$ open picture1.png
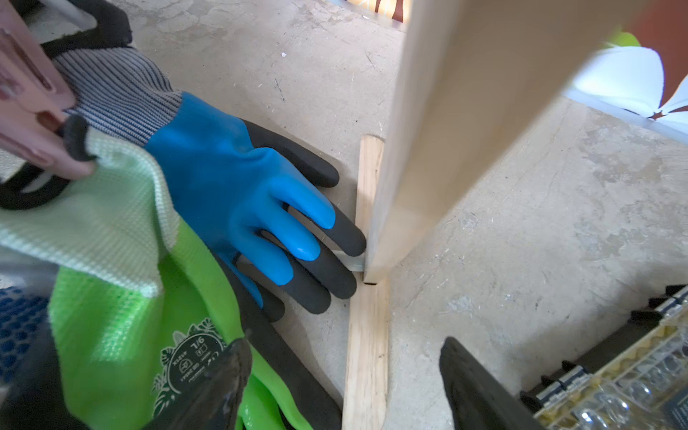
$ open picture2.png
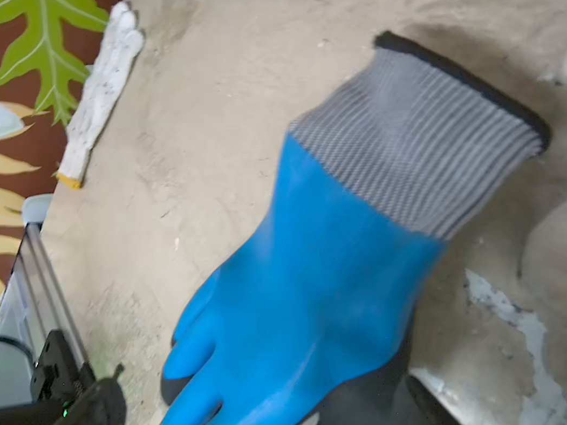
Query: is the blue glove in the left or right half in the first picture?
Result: left
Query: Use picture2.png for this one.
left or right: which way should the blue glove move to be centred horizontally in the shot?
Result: left
